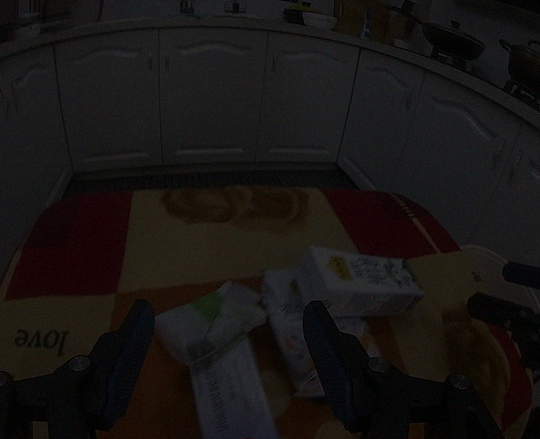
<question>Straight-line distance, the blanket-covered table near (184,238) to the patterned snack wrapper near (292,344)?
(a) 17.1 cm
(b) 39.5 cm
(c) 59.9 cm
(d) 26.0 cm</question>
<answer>(a)</answer>
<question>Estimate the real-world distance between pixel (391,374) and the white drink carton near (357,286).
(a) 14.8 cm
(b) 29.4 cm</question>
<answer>(a)</answer>
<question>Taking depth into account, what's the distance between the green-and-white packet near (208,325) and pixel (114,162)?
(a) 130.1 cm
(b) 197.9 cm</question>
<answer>(a)</answer>
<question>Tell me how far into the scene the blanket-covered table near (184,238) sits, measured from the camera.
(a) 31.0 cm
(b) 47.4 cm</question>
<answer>(a)</answer>
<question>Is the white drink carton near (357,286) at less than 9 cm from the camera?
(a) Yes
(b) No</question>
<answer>(b)</answer>
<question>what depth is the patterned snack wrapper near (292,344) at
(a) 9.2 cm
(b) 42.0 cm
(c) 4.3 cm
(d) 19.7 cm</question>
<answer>(d)</answer>
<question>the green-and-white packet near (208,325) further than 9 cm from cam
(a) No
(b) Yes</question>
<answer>(b)</answer>
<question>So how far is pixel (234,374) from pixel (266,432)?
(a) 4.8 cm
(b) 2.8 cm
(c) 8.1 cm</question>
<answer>(a)</answer>
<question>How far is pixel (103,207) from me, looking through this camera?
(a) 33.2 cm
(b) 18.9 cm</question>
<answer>(a)</answer>
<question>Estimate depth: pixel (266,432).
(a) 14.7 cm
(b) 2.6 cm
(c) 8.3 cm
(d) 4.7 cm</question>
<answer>(a)</answer>
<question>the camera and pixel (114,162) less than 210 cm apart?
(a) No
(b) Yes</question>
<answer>(b)</answer>
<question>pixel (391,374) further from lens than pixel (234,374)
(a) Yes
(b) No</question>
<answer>(b)</answer>
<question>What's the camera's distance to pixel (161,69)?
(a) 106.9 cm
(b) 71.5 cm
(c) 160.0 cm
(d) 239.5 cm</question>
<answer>(a)</answer>
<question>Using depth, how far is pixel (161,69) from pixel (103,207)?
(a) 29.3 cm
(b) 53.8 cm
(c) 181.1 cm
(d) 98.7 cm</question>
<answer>(d)</answer>
